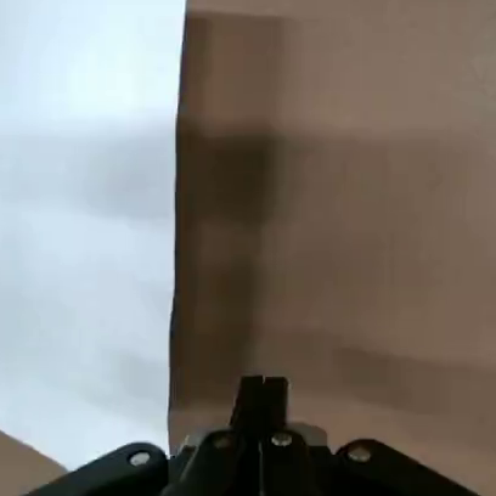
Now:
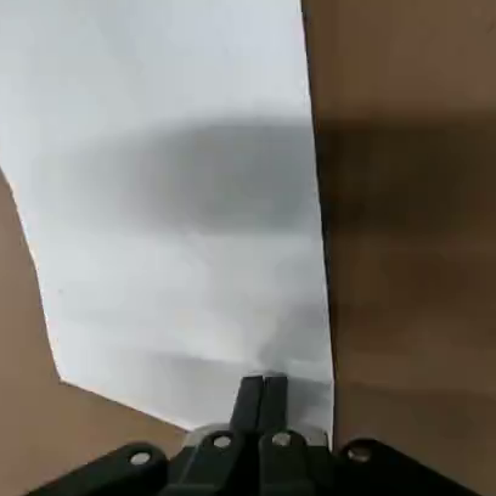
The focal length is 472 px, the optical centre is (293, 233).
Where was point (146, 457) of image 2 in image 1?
on the gripper
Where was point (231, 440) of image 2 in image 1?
on the gripper
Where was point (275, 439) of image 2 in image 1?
on the gripper
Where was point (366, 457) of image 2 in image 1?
on the gripper
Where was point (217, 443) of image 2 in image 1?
on the gripper
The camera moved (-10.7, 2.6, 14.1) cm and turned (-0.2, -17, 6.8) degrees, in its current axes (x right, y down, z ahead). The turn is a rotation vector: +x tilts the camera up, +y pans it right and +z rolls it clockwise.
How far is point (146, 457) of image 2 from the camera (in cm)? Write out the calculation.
In image 1: it moves with the camera, so can't triangulate
Depth ~ 10.3 cm
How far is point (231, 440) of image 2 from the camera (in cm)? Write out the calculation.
In image 1: it moves with the camera, so can't triangulate
Depth ~ 10.9 cm
